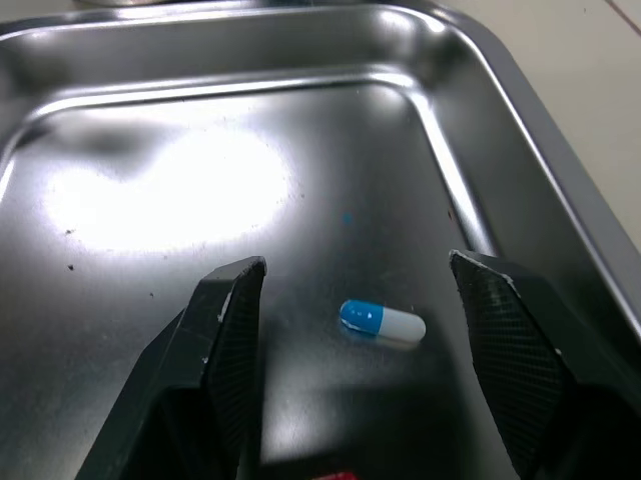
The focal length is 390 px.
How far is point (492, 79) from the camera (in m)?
0.13
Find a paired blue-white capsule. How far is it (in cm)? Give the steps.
Position in the image: (366, 317)
Opposite edges: (339, 310), (425, 332)
Size in the image = √((425 - 339)² + (332 - 310)²) = 89 px
True size ≈ 2.4 cm
Distance from the camera = focal length · true size / size in the image = 390 · 2.4 / 89 = 10.5 cm
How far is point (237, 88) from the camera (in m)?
0.16
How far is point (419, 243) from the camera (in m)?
0.12
